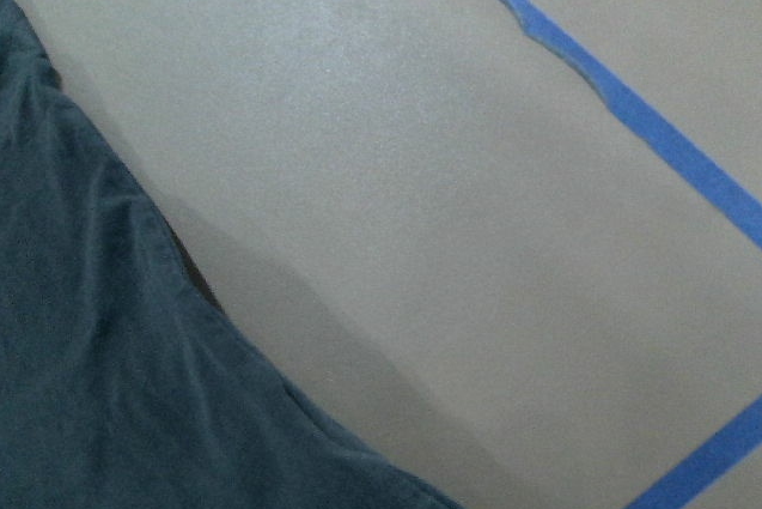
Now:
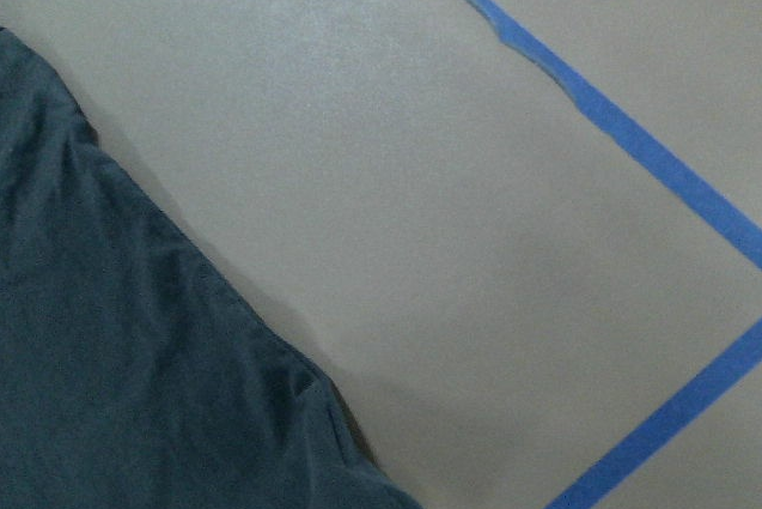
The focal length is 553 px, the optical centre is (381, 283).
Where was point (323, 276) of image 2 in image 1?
[316, 283]
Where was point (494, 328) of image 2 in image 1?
[507, 350]
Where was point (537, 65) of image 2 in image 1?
[564, 60]
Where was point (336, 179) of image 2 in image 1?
[336, 176]
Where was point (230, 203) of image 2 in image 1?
[216, 198]
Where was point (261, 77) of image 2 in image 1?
[258, 63]
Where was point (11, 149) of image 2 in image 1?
out of view
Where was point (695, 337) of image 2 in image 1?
[737, 369]
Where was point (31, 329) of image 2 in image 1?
out of view
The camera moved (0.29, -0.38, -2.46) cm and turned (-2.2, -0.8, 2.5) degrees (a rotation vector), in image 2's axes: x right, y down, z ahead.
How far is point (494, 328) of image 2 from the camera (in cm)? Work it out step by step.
In image 1: (507, 350)
Lens distortion: small
Without the rotation = (507, 350) rotated by (2.2, 0.8, -2.5) degrees = (517, 323)
Disparity in x = 517 − 494 = 23 px
Pixels from centre = 517 − 381 = 136 px
Depth = (focal length × move right − pixels from centre × move ahead) / disparity = (553 × 0.29 − 136 × (-2.46)) / 23 = (160.37 − (-334.56)) / 23 = 494.93 / 23 = 21.5 cm
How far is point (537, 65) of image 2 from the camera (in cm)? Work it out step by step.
In image 1: (564, 60)
Lens distortion: small
Without the rotation = (564, 60) rotated by (2.2, 0.8, -2.5) degrees = (565, 26)
Disparity in y = 26 − 65 = -39 px
Pixels from centre = 26 − 283 = -257 px
Depth = (focal length × move down − pixels from centre × move ahead) / disparity = (553 × (-0.38) − (-257) × (-2.46)) / (-39) = (-210.14 − 632.22) / (-39) = -842.36 / (-39) = 21.6 cm
